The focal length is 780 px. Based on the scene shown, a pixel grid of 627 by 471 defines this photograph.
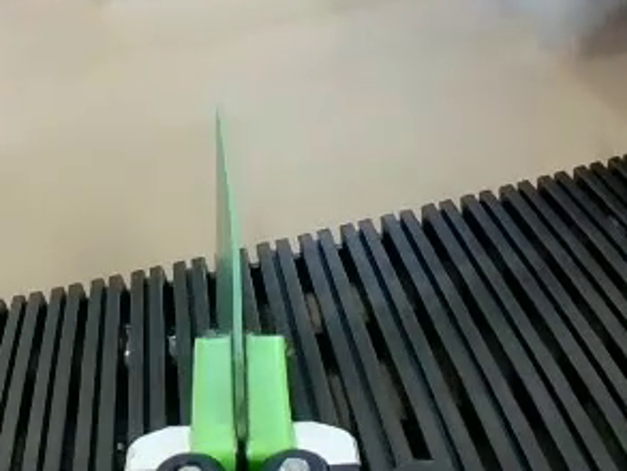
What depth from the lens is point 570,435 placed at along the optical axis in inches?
7.56

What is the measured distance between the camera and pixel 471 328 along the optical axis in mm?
230

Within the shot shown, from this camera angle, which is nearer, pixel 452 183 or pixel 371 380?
pixel 371 380

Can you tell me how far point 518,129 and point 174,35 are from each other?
0.307 metres

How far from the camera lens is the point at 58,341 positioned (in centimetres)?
25.0

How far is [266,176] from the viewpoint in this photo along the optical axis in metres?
0.360

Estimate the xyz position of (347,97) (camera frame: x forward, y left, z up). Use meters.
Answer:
(0.422, -0.020, 0.076)

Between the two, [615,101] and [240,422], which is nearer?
[240,422]

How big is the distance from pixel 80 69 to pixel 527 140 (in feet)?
1.096

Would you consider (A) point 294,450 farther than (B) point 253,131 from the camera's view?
No

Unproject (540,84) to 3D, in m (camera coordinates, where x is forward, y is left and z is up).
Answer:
(0.399, -0.124, 0.079)

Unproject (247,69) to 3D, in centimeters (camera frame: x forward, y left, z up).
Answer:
(47.9, 4.1, 10.5)

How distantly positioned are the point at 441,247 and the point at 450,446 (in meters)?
0.087

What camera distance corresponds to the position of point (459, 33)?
481mm

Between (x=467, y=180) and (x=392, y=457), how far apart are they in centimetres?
16.3

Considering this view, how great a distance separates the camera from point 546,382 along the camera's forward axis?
8.18 inches

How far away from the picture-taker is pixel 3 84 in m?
0.539

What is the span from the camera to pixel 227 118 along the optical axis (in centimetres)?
42.2

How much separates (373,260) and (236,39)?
31.2cm

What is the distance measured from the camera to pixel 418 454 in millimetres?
200

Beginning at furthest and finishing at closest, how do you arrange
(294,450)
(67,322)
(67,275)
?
(67,275) > (67,322) > (294,450)

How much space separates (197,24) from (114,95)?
0.127m

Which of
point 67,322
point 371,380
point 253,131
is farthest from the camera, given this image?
point 253,131
